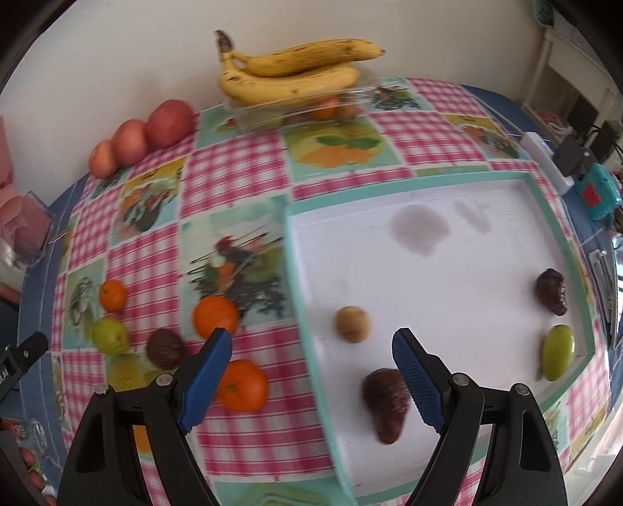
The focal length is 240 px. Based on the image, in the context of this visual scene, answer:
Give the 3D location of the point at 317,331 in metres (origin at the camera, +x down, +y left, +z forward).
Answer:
(0.047, -0.005, 0.170)

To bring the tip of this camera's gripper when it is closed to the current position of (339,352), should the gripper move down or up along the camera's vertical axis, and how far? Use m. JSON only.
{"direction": "down", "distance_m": 0.025}

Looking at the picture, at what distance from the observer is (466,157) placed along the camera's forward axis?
218 mm

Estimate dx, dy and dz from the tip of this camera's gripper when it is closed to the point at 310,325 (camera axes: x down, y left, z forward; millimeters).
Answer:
(6, 1, 42)

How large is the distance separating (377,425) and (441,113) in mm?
400

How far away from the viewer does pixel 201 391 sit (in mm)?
72

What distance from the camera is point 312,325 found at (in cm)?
17.2

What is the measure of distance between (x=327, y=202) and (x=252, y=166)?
0.11 m

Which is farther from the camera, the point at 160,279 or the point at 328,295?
the point at 160,279

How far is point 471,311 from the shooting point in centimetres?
16.3

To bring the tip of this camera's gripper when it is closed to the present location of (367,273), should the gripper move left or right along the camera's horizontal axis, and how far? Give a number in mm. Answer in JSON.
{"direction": "right", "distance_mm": 44}

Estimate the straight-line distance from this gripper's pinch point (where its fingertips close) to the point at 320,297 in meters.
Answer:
0.05

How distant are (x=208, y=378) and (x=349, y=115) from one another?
0.985ft

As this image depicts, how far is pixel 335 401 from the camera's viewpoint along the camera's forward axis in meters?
0.15

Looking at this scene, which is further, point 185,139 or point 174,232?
point 185,139

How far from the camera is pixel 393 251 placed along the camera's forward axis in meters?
0.19

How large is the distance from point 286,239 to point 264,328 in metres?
0.07

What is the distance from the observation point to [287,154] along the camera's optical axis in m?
0.24

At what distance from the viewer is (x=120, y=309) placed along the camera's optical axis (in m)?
0.19

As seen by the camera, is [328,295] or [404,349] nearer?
[404,349]

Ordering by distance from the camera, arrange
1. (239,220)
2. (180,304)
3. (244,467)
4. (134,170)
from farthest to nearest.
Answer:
1. (134,170)
2. (239,220)
3. (180,304)
4. (244,467)

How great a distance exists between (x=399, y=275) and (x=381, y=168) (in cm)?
11.2

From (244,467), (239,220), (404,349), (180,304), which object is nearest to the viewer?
(404,349)

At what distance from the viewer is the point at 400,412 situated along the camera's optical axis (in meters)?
0.12

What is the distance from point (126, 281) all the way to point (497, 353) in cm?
37.0

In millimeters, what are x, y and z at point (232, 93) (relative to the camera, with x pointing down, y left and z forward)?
(-191, 86, 202)

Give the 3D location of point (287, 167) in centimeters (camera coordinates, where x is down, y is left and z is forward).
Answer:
(-10.2, 2.4, 22.9)
